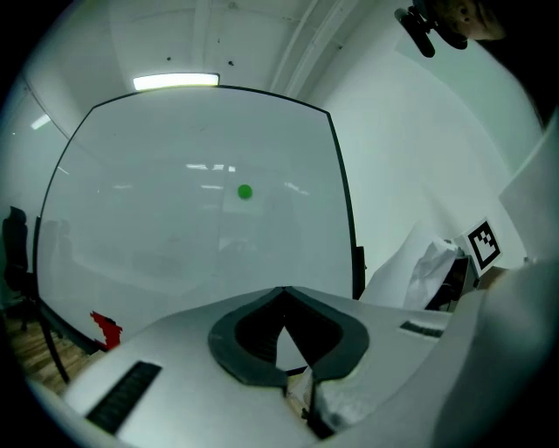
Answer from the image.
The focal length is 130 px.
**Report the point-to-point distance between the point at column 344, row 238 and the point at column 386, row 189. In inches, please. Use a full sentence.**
The point at column 386, row 189 lies at a distance from the point at column 344, row 238 of about 23.5 inches.

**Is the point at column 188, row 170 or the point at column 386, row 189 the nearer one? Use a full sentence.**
Of the two, the point at column 188, row 170 and the point at column 386, row 189, the one nearest the camera is the point at column 188, row 170.

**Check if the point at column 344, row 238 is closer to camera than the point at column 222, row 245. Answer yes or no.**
no

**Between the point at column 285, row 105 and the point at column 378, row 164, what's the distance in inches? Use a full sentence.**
distance from the point at column 285, row 105 to the point at column 378, row 164 is roughly 27.0 inches

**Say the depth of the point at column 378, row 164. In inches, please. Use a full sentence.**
The point at column 378, row 164 appears at a camera distance of 27.3 inches.

